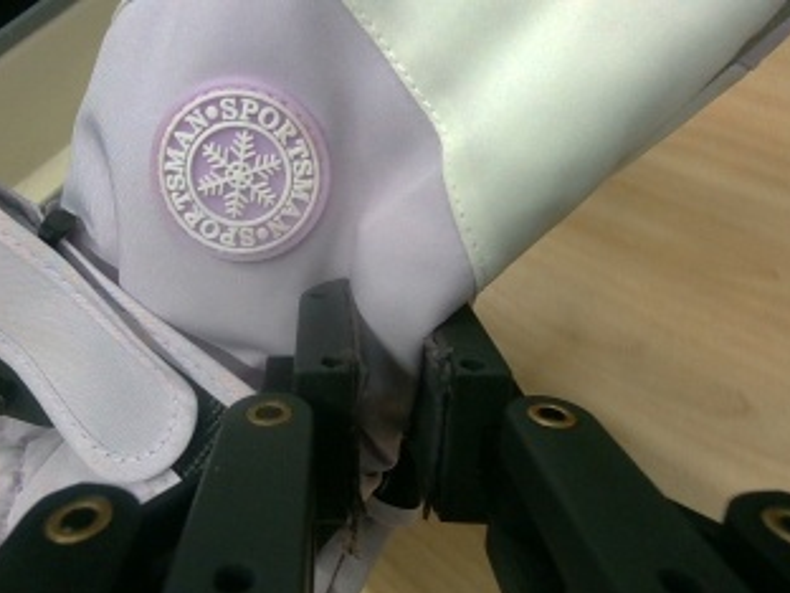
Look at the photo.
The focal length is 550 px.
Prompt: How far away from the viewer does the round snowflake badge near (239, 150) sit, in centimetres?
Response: The camera is 8.4 cm from the round snowflake badge near (239, 150).

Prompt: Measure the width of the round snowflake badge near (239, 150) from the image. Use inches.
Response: Close to 1.0 in.

